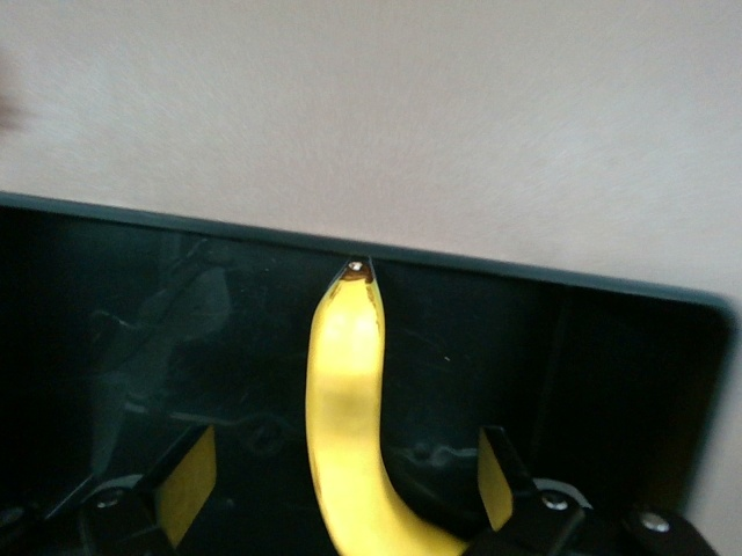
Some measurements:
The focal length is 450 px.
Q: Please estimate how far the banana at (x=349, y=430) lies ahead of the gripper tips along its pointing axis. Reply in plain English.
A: The approach-axis offset between the TCP and the banana at (x=349, y=430) is 3.5 cm.
